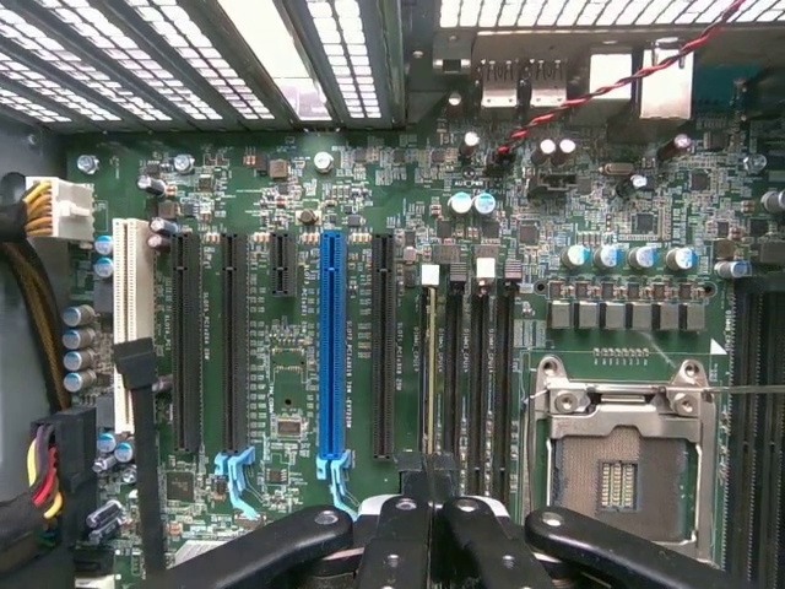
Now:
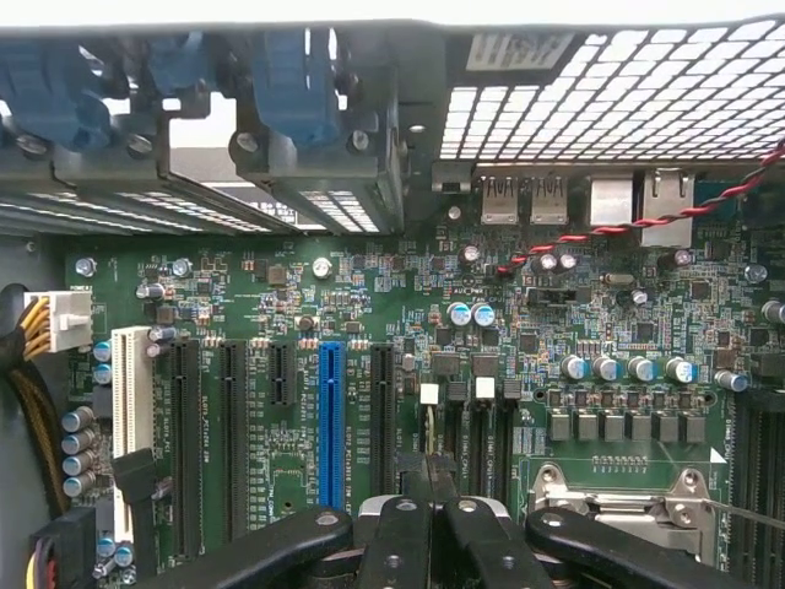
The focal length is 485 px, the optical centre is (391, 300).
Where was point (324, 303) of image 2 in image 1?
[325, 197]
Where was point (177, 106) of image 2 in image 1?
out of view
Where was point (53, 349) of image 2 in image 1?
[55, 234]
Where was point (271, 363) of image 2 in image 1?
[272, 254]
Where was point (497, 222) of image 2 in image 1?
[497, 105]
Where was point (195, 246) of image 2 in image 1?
[197, 142]
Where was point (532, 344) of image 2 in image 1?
[533, 235]
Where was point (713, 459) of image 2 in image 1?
[713, 351]
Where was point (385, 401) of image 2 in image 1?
[386, 291]
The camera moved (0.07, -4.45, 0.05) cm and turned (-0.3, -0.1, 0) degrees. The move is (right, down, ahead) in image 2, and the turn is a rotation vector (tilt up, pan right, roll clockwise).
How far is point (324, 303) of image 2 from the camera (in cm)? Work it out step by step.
In image 1: (325, 197)
Lens distortion: small
Corrected for the turn = (325, 197) rotated by (0.3, 0.1, 0) degrees = (326, 194)
Disparity in y = 194 - 303 = -109 px
Pixels from centre = 194 - 300 = -106 px
Depth = (focal length * move down - pixels from centre * move ahead) / disparity = (485 * (-4.45) - (-106) * 0.05) / (-109) = (-2158.25 - (-5.3)) / (-109) = -2152.95 / (-109) = 19.8 cm
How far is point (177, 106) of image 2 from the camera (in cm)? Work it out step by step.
In image 1: out of view, so can't triangulate
Depth by eye ≈ 8.8 cm
